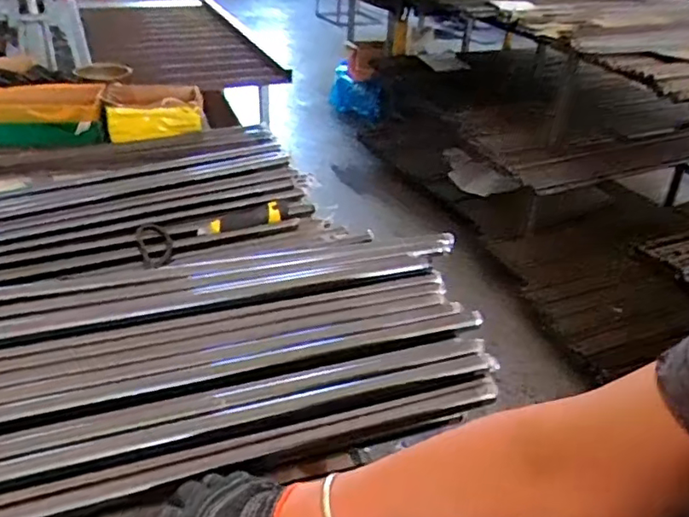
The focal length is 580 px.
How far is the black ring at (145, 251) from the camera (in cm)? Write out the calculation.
Edges: (153, 223), (153, 267)
Actual span across the line of sight ≈ 7.1 cm
Span in pixels = 267 − 223 = 44 px
Distance = focal length × actual span ÷ span in pixels = 580 × 7.1 ÷ 44 = 93.6 cm
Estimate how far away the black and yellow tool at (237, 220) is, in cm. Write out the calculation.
Edges: (198, 228), (288, 210)
Actual span across the line of sight ≈ 15.6 cm
Span in pixels = √((288 − 198)² + (228 − 210)²) = 92 px
Distance = focal length × actual span ÷ span in pixels = 580 × 15.6 ÷ 92 = 98.3 cm
